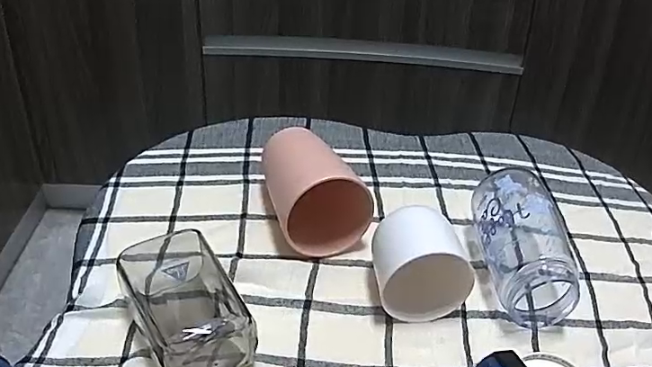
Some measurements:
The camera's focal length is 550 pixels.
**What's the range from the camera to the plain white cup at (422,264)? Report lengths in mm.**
350 millimetres

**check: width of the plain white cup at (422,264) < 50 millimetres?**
no

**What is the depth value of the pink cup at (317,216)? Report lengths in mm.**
452 millimetres

